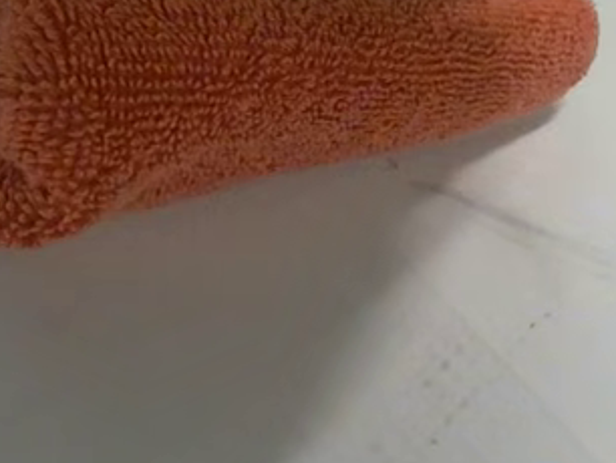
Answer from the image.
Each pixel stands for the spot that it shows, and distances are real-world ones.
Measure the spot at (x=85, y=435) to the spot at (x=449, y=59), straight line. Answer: 112 mm
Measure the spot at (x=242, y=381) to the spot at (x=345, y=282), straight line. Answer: 36 mm
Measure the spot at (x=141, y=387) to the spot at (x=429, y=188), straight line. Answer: 99 mm
